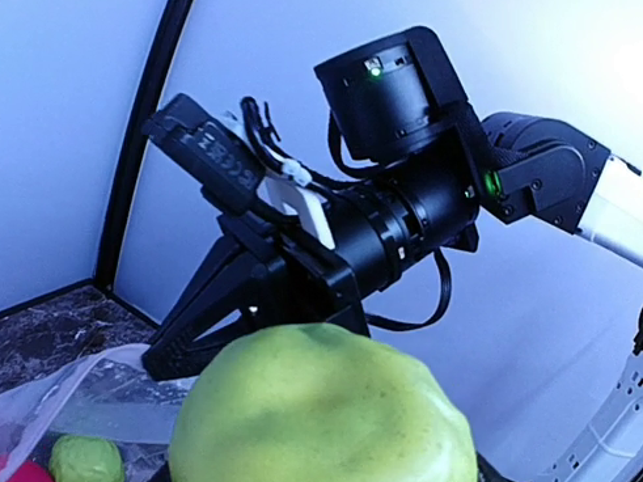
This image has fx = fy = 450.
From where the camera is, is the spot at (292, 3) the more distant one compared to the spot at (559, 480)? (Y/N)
Y
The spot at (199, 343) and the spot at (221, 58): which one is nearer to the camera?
the spot at (199, 343)
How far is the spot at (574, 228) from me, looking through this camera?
about 24.0 centimetres
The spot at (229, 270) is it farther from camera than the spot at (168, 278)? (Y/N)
N
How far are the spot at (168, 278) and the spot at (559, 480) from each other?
about 66.7 centimetres
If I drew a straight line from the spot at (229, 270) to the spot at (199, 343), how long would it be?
about 4.6 centimetres
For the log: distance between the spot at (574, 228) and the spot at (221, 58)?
about 58.7 centimetres
